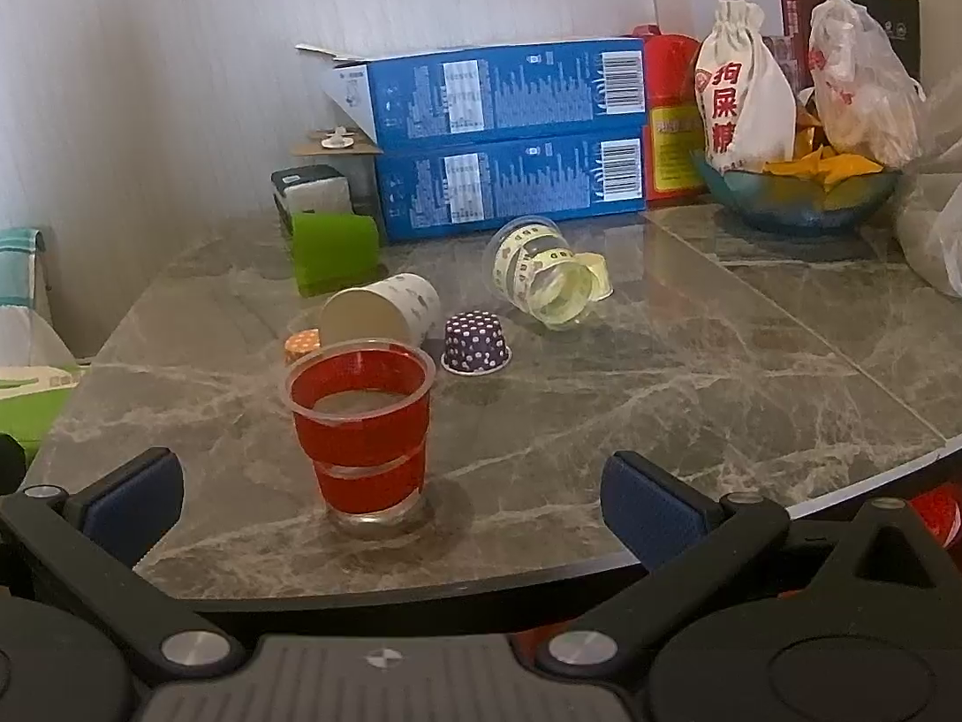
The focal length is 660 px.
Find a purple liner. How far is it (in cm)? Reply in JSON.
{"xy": [474, 342], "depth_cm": 45.1}
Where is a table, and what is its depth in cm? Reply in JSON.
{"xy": [711, 382], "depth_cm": 39.1}
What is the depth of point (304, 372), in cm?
33.5
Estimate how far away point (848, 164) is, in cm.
50.7
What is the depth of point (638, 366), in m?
0.426
